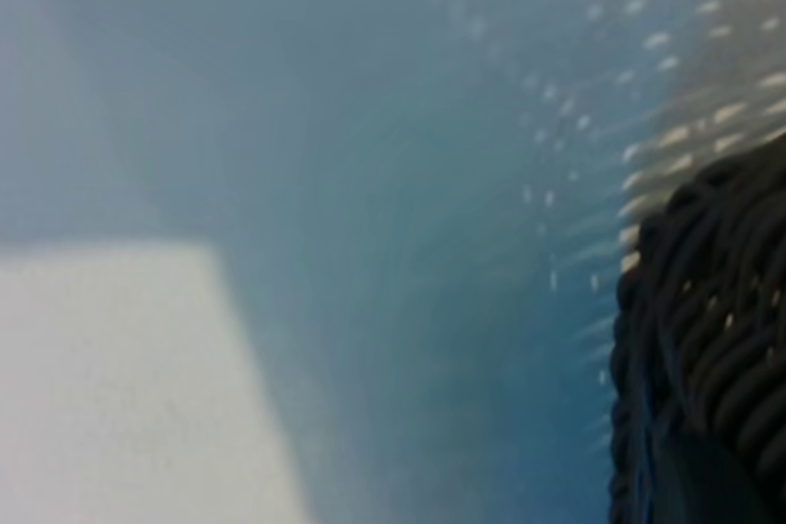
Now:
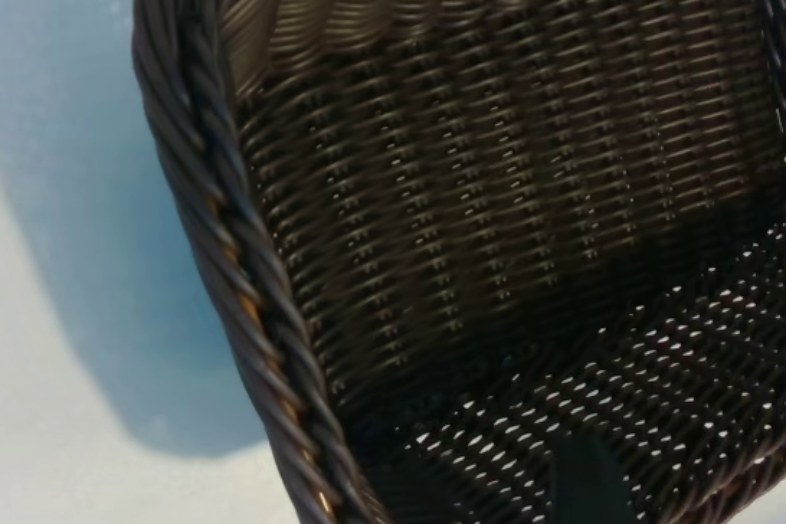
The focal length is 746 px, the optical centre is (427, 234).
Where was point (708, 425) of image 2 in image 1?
out of view
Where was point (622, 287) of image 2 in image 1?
out of view
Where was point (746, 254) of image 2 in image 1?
out of view
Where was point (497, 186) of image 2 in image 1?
out of view
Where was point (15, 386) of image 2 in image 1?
out of view
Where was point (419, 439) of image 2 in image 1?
out of view
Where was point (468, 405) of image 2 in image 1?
out of view
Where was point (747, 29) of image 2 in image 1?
out of view
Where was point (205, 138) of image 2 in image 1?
moved
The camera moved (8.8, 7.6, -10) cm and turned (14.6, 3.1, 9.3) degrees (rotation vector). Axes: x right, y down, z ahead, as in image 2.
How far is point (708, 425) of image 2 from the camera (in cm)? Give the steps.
Match in image 1: out of view, so can't triangulate
Depth ≈ 17.8 cm
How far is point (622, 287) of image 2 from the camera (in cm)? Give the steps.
Match in image 1: out of view, so can't triangulate
Depth ≈ 21.1 cm
